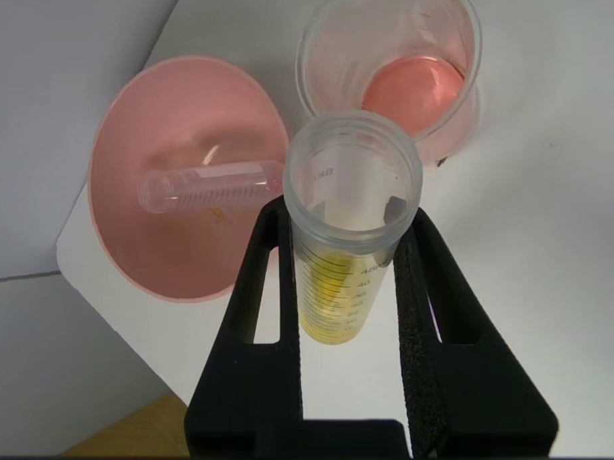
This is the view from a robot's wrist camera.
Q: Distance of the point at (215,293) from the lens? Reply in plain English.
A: The range from the camera to the point at (215,293) is 25.4 centimetres.
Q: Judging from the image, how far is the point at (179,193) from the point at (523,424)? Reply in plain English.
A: The point at (523,424) lies at a distance from the point at (179,193) of about 26.7 centimetres.
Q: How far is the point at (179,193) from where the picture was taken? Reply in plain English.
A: The point at (179,193) is at a depth of 29.7 centimetres.
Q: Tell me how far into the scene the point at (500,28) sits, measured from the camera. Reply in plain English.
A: The z-distance from the camera to the point at (500,28) is 26.5 centimetres.
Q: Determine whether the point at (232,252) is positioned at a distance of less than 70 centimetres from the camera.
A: yes
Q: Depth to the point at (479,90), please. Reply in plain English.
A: The distance from the camera to the point at (479,90) is 27.1 centimetres.
